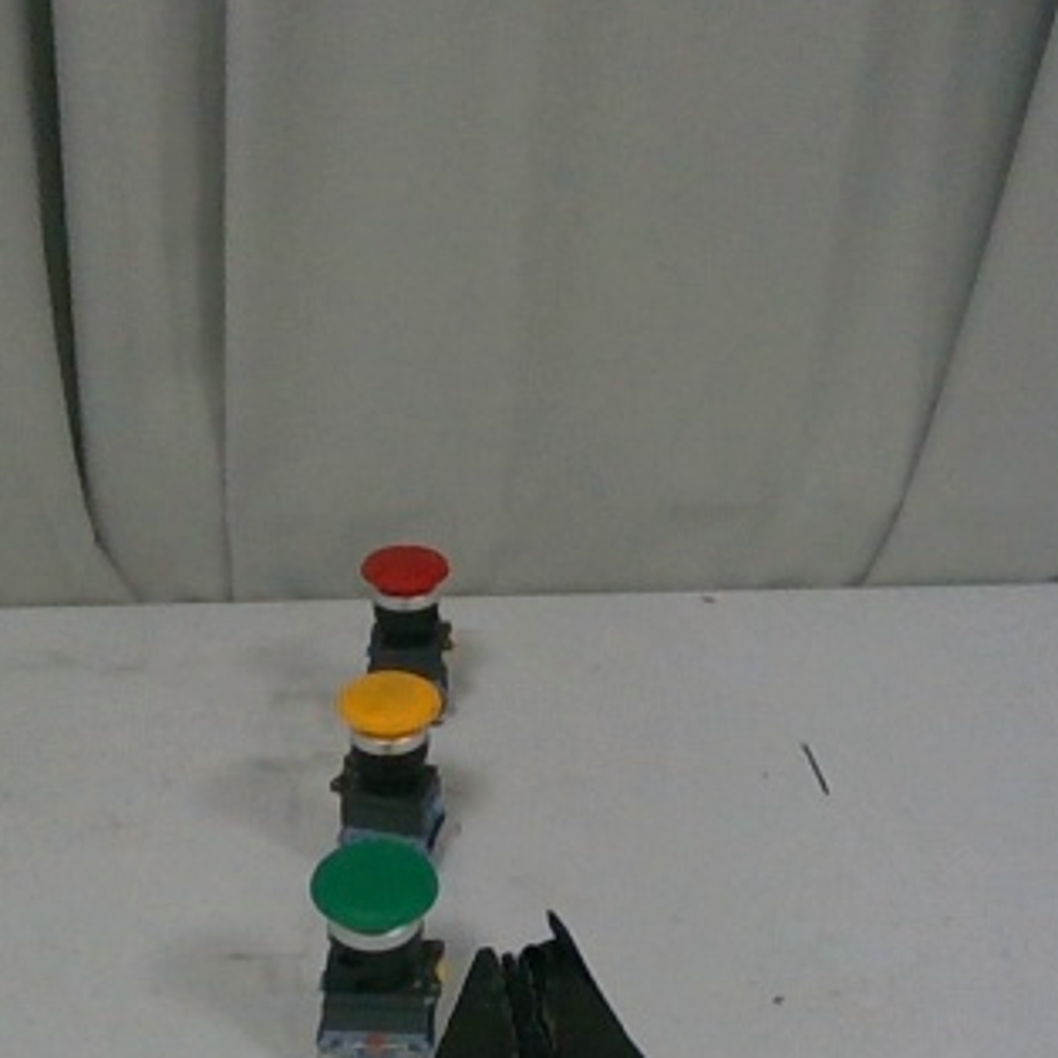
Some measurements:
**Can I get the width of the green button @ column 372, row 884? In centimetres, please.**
3.7

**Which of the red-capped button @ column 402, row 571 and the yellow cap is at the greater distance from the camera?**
red-capped button

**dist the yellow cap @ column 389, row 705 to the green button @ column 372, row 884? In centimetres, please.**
9.9

